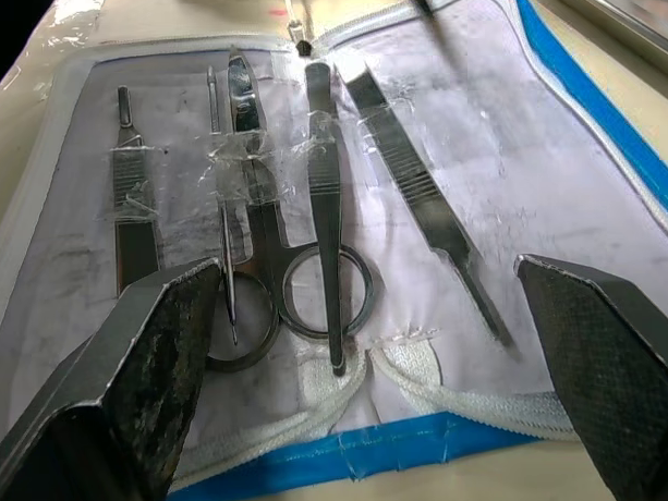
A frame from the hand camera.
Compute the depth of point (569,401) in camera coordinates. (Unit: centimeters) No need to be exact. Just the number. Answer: 8
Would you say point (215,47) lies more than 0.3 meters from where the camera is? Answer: no
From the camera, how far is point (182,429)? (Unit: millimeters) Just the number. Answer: 73
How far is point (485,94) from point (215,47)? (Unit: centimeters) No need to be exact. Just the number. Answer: 10
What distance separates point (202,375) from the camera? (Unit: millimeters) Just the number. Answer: 84
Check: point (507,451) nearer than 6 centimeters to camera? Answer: no
